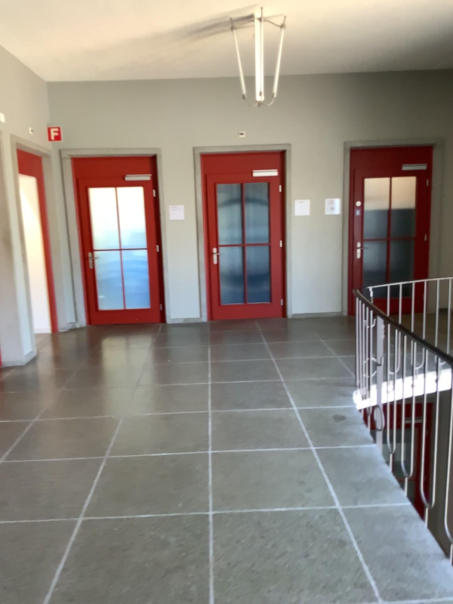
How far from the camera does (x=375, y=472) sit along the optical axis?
2.97 meters

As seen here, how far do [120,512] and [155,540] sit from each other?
328 millimetres

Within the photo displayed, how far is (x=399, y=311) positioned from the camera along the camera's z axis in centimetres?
459

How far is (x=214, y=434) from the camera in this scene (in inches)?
140

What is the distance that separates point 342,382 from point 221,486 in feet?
6.44

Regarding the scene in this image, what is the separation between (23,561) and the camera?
2277 millimetres

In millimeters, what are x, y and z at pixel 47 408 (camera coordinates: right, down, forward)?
(-1474, 933, 4102)

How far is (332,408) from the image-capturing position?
3.92 metres

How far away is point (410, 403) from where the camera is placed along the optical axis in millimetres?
2695

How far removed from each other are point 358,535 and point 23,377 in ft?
11.9

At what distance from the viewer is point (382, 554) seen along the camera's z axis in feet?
7.47

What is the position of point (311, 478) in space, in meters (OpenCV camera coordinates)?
(0.51, 1.08, 2.92)

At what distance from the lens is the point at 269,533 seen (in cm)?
244

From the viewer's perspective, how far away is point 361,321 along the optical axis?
3.61 meters

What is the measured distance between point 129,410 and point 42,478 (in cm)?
108

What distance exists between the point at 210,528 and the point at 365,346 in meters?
1.67

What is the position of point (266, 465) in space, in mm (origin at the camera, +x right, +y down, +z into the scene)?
(257, 1061, 3107)
